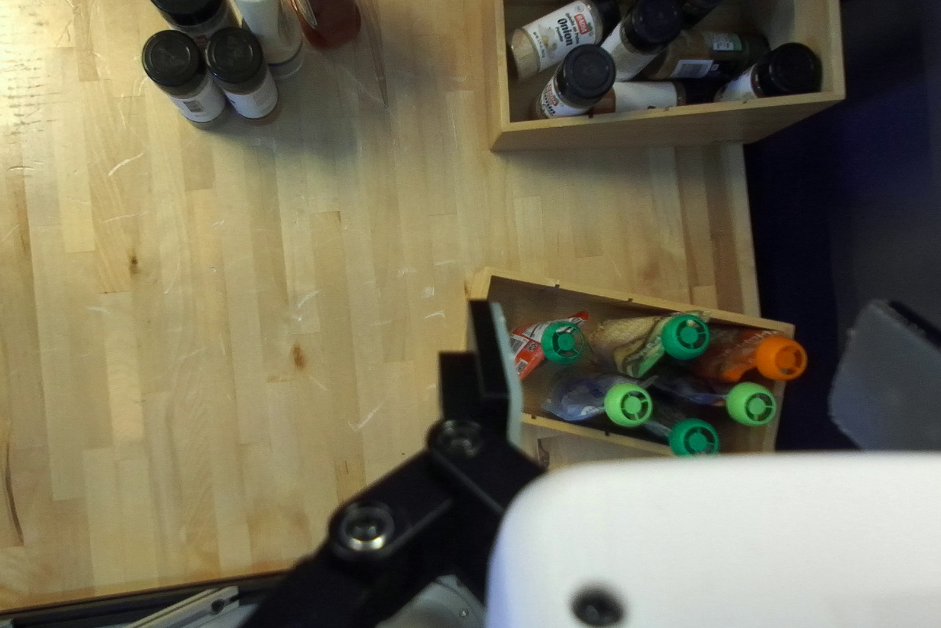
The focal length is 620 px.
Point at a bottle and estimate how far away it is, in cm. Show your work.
Pixel: (171, 59)
Edge pixels: (151, 36), (221, 113)
Size in the image = sqrt((221 - 151)**2 + (113 - 36)**2) = 104 px
Real size ~ 8.6 cm
Depth = focal length * real size / size in the image = 620 * 8.6 / 104 = 51.3 cm
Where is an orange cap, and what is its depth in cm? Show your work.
Pixel: (781, 355)
Edge pixels: (781, 335), (781, 380)
Size in the image = 380 - 335 = 45 px
Real size ~ 3.2 cm
Depth = focal length * real size / size in the image = 620 * 3.2 / 45 = 44.1 cm
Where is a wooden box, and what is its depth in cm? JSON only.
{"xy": [757, 112], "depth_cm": 52.4}
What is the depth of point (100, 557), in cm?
57.1
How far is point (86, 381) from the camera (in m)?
0.57
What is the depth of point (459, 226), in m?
0.60
